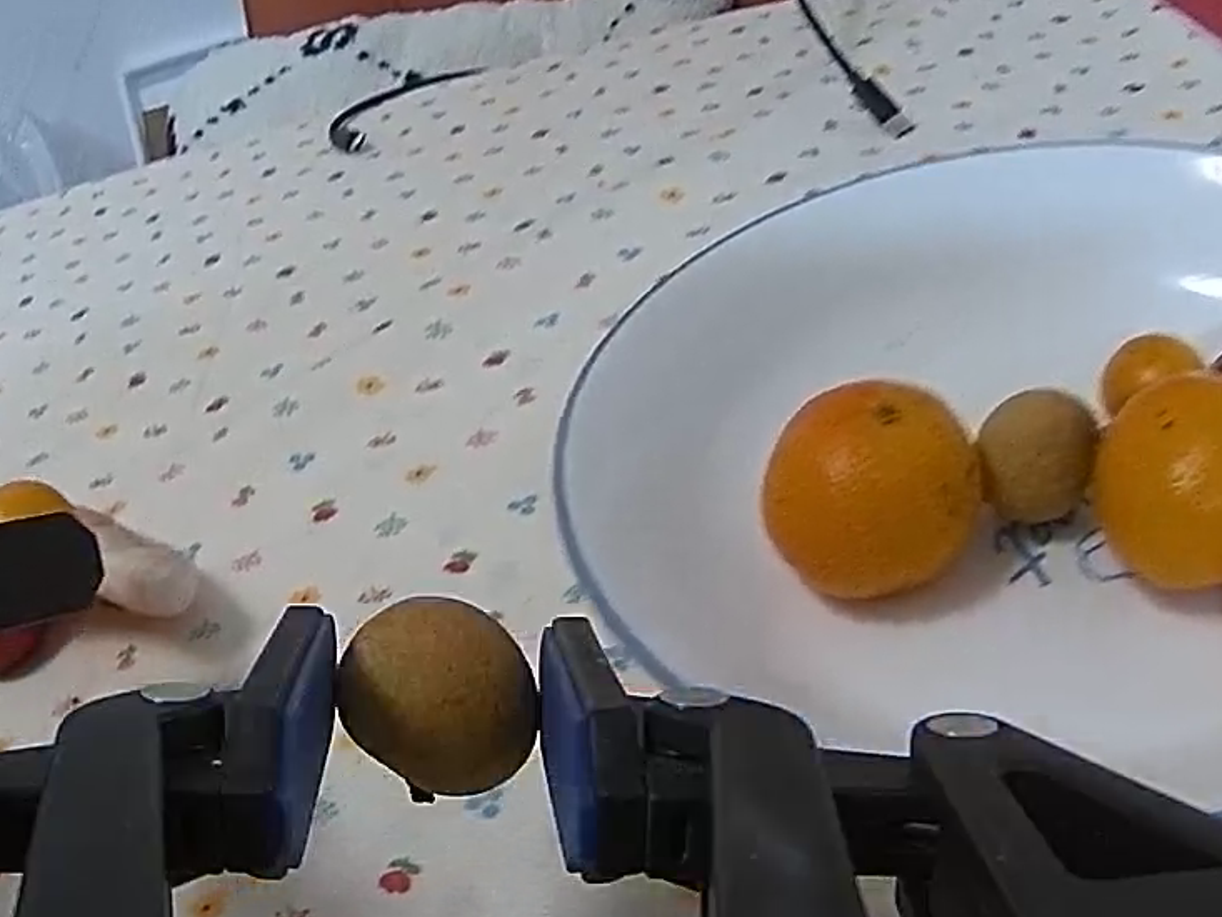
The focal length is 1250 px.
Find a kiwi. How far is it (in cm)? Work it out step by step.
Position in the image: (432, 684)
Edge pixels: (377, 759), (504, 632)
Apparent size = √((504 - 377)² + (759 - 632)²) = 180 px
Physical size ≈ 1.9 cm
Depth = focal length · physical size / apparent size = 1250 · 1.9 / 180 = 13.2 cm
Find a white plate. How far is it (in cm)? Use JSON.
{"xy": [979, 277], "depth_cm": 28.5}
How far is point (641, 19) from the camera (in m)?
0.84
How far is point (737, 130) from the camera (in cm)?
44.0
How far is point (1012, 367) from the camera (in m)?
0.27
